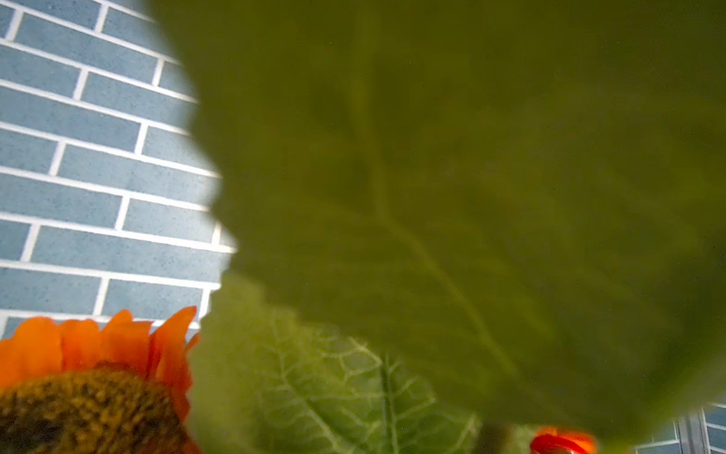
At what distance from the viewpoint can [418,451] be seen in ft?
0.243

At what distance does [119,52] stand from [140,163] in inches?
4.92

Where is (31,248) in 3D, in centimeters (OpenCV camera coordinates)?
(-31.3, 1.8, 29.4)

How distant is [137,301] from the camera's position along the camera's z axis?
12.40 inches

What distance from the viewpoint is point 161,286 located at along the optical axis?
325 mm

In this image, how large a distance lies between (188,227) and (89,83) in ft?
0.578

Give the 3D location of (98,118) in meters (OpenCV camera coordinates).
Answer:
(-0.283, -0.109, 0.338)

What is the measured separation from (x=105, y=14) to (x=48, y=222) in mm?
231

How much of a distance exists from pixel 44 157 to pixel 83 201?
53 millimetres

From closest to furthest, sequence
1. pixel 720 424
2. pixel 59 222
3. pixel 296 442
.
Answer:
pixel 296 442, pixel 59 222, pixel 720 424

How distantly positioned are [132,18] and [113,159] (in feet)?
0.549

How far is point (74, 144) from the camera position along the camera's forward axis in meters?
0.325

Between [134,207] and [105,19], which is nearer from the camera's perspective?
[134,207]

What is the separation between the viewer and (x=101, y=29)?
1.180 ft

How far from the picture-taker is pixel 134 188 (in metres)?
0.336

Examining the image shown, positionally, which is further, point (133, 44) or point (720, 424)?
point (720, 424)

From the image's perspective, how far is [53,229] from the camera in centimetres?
30.3

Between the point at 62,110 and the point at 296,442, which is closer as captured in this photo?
the point at 296,442

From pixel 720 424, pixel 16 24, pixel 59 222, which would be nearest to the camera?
pixel 59 222

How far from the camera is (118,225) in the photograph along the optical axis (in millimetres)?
323

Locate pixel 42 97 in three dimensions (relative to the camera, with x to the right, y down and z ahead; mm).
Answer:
(-326, -123, 324)

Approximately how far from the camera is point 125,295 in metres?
0.312

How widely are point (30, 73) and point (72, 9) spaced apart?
85 millimetres
